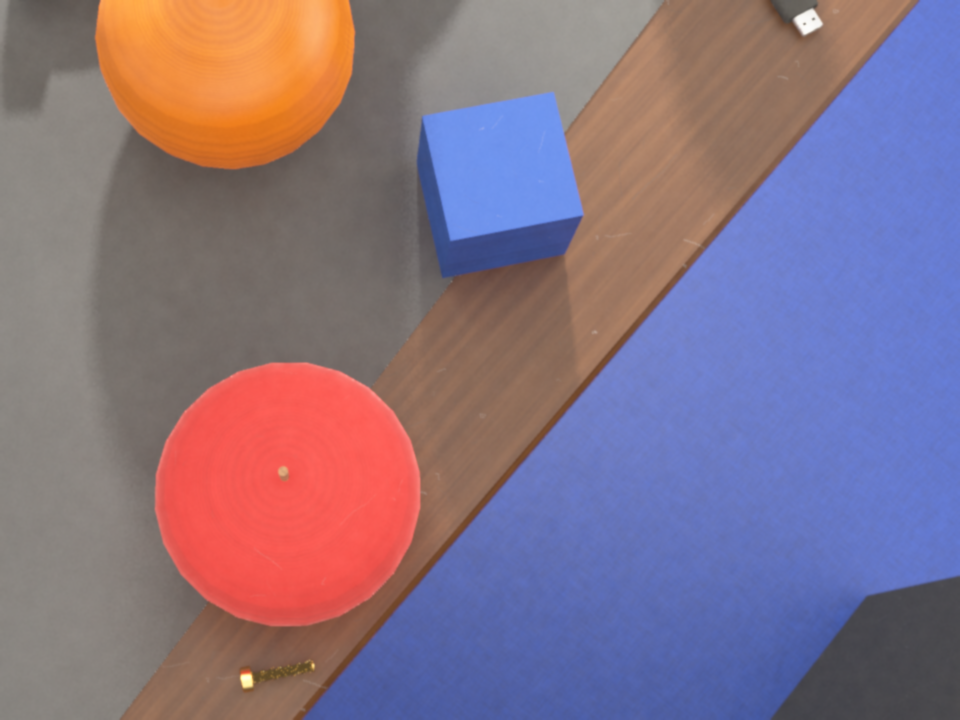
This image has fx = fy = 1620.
Where along the depth axis is the block at (498, 184), counting from the camera? Spell it out.
four hundred seventy-nine millimetres
i need the depth for the plug at (799, 14)
Spell it out.
five hundred forty-one millimetres
For this image, determine the depth of the point at (115, 227). Spell it out.
five hundred ten millimetres
